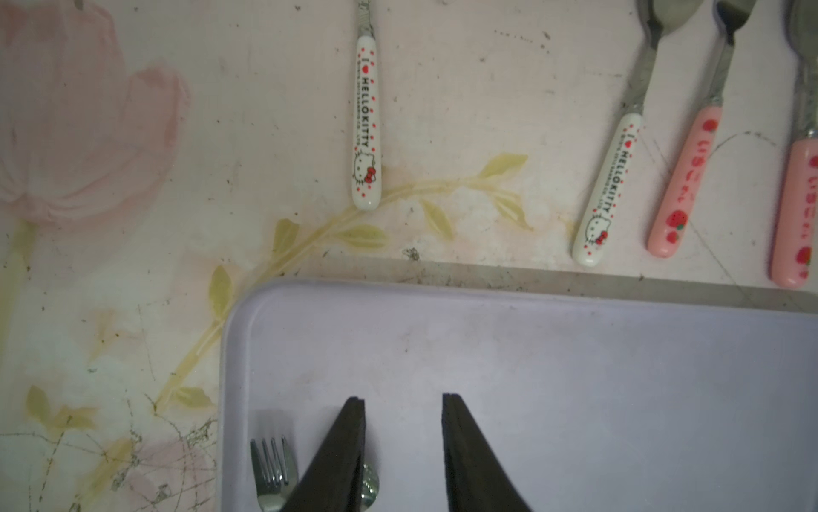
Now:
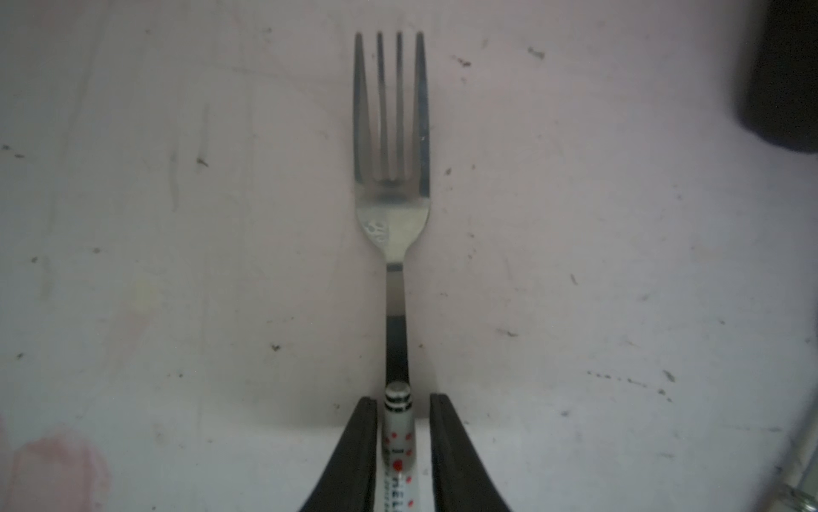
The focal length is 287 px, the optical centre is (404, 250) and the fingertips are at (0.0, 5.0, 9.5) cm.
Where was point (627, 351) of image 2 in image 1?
[518, 17]
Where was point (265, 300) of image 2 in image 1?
out of view
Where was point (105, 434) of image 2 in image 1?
[188, 67]
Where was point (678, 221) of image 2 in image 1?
out of view
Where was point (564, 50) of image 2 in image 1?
out of view
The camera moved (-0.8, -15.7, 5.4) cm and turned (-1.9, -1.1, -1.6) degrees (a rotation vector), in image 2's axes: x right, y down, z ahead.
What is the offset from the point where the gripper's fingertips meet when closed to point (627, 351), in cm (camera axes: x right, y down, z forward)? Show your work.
In image 1: (518, 17)
Lens distortion: small, but non-square pixels can throw off triangulation
Estimated depth ≈ 9.9 cm
Right of the camera ≈ 7.8 cm
Down from the camera ≈ 3.3 cm
From the fingertips = (right, down, depth) - fingertips = (7.8, 3.3, 9.9) - (0.0, 5.0, 9.5) = (7.8, -1.7, 0.4) cm
Between the fingers? no
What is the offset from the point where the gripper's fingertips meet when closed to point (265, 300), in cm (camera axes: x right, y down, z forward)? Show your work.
In image 1: out of view, so can't triangulate
Estimated depth ≈ 9.3 cm
Right of the camera = (x - centre x) × depth / focal length = (265 - 404) × 9.3 / 287 = -4.5 cm
Down from the camera = (y - centre y) × depth / focal length = (300 - 250) × 9.3 / 287 = 1.6 cm
From the fingertips = (right, down, depth) - fingertips = (-4.5, 1.6, 9.3) - (0.0, 5.0, 9.5) = (-4.5, -3.4, -0.2) cm
Between the fingers? no
